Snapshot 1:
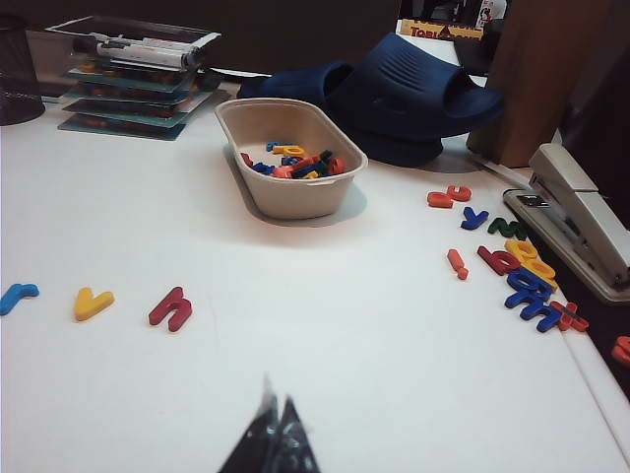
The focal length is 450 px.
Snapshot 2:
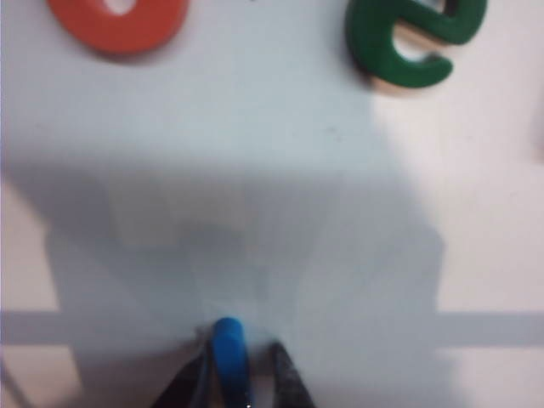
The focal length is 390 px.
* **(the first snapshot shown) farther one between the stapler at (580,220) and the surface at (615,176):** surface at (615,176)
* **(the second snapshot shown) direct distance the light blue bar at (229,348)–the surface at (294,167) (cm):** 4.1
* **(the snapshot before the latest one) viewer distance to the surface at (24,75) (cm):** 49.4
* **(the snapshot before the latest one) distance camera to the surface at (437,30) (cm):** 114.1
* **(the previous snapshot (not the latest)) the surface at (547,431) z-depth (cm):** 24.4
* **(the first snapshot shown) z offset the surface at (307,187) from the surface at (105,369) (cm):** 10.4
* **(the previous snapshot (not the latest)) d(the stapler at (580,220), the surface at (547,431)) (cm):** 19.1
